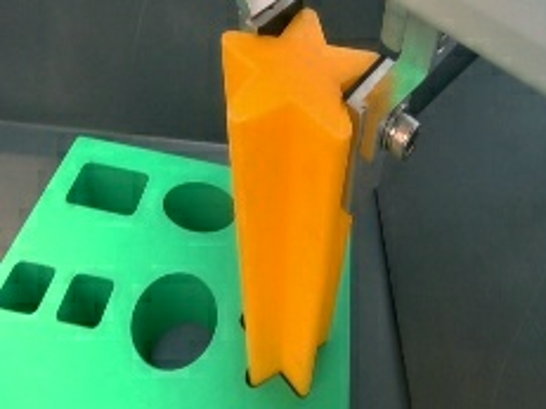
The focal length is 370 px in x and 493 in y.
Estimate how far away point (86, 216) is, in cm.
26.2
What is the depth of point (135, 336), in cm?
23.1
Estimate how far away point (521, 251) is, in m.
0.249
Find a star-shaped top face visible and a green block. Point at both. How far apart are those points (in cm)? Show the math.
Star-shaped top face visible: at (299, 67), depth ≈ 12.2 cm
Green block: at (124, 249), depth ≈ 25.1 cm
Difference across the image ≈ 12.9 cm
Depth difference = 25.1 - 12.2 = 12.9 cm
Total distance = √(difference across the image² + depth difference²) = √(12.9² + 12.9²) = 18.2 cm
